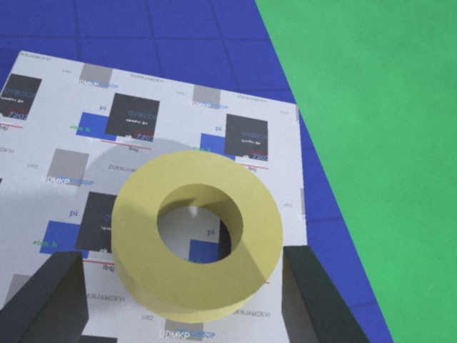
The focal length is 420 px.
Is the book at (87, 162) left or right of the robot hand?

Left.

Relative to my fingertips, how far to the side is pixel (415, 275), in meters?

Right: 0.11 m.

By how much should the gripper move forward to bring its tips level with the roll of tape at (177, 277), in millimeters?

10 mm.

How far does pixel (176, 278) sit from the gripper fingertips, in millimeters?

11 mm.

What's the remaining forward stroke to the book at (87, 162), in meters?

0.06 m.

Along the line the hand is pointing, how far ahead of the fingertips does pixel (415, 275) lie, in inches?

3 in.

